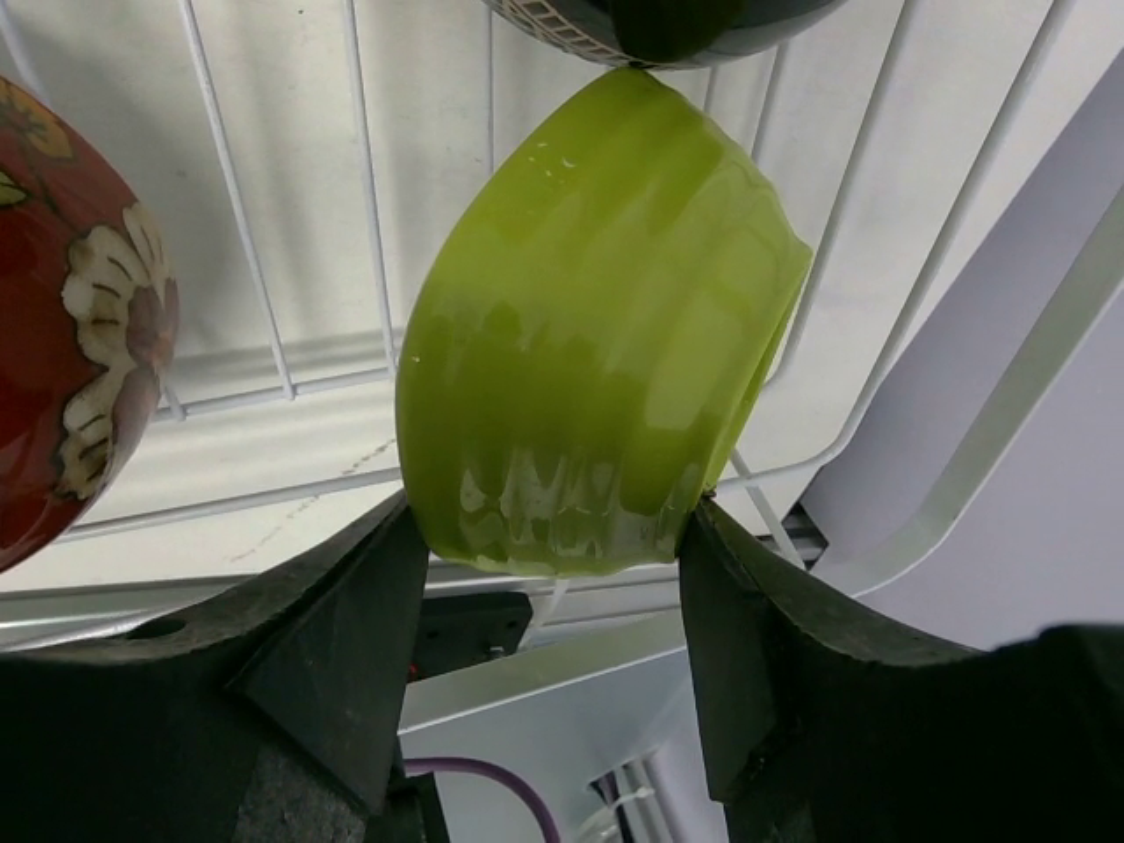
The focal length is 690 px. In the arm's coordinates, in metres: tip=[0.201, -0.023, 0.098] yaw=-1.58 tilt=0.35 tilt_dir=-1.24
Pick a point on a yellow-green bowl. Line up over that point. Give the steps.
Yellow-green bowl: at (599, 336)
Going straight down, the gripper lands at: (551, 503)
Offset right in the image: about 0.006 m
Offset up in the image: about 0.053 m
Image right, in the arm's axes = (cos(yaw), sin(yaw)) = (cos(-1.58), sin(-1.58)) = (-0.009, -1.000)
Image up, in the arm's axes = (-sin(yaw), cos(yaw)) = (1.000, -0.009)
Move = offset right * image right + offset up * image up = 0.006 * (-0.009, -1.000) + 0.053 * (1.000, -0.009) = (0.053, -0.006) m
Target = tip + move = (0.201, -0.023) + (0.053, -0.006) = (0.254, -0.029) m
Distance to move = sqrt(0.053^2 + (-0.006)^2) = 0.053 m
Lined up before the move (within 0.02 m)? 0.053 >= 0.02, so no
